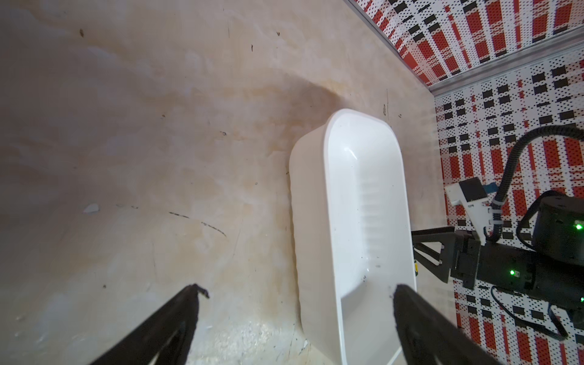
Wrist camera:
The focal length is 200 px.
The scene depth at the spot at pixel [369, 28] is 16.8 inches.
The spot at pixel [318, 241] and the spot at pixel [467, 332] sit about 29.9 inches from each other.
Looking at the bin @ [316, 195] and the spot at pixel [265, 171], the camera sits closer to the bin @ [316, 195].
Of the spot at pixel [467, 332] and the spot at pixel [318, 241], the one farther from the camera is the spot at pixel [467, 332].
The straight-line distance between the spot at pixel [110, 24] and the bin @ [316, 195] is 7.7 inches.
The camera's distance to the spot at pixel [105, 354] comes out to 2.4 inches.
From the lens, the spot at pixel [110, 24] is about 5.8 inches away.
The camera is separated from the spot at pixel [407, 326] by 3.3 inches.
